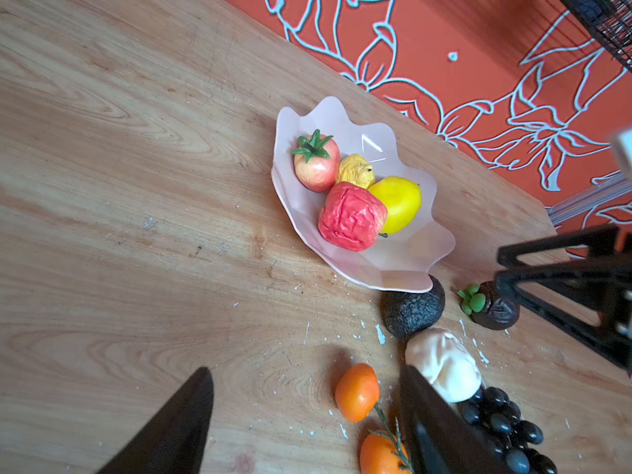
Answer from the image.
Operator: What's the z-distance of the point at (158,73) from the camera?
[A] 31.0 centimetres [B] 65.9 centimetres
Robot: A
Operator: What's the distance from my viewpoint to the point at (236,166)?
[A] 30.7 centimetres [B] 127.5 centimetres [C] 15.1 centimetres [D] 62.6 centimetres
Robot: A
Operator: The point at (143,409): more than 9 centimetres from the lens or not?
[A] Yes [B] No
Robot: A
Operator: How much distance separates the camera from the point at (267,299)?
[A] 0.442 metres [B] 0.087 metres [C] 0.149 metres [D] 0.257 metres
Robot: D
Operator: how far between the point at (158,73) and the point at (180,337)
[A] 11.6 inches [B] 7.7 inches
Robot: A
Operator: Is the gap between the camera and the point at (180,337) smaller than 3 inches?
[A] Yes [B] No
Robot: B
